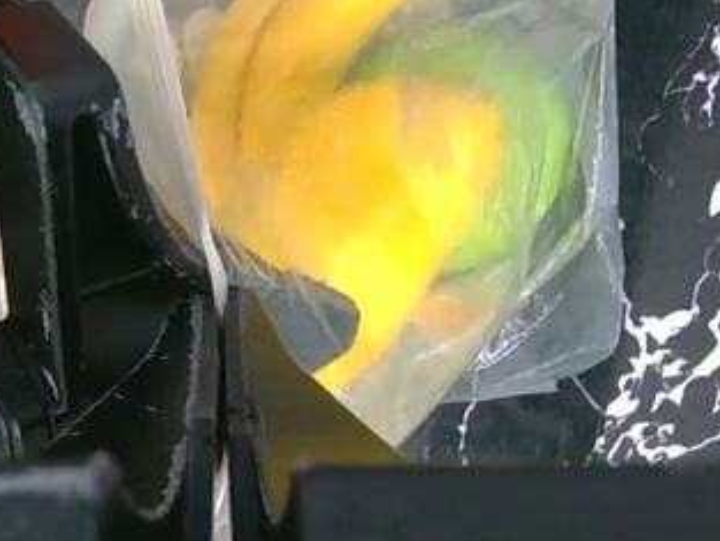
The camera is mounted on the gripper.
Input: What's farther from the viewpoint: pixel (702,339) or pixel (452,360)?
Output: Pixel (702,339).
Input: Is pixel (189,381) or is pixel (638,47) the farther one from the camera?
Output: Pixel (638,47).
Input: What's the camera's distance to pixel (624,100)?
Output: Approx. 35.0 centimeters.
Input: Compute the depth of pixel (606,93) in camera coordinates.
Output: Approx. 33.4 centimeters.
